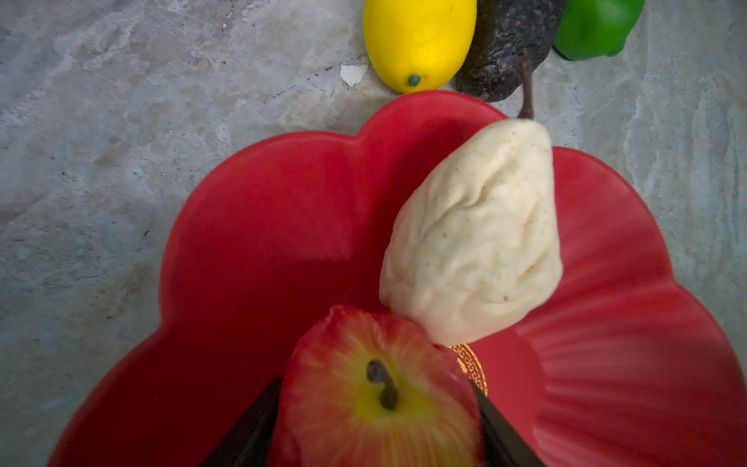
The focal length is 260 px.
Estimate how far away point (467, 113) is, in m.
0.120
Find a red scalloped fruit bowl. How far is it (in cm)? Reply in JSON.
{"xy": [616, 380], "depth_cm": 13.7}
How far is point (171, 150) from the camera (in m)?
0.135
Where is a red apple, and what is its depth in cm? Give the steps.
Position in the image: (379, 399)
Opposite edges: (283, 386), (471, 386)
Size in pixels = 471 − 283 = 188 px
Actual size ≈ 5.3 cm
Depth = focal length × actual size / size in pixels = 260 × 5.3 / 188 = 7.3 cm
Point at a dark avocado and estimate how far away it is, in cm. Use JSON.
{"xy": [517, 26], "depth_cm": 14.9}
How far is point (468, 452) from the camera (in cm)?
6.4
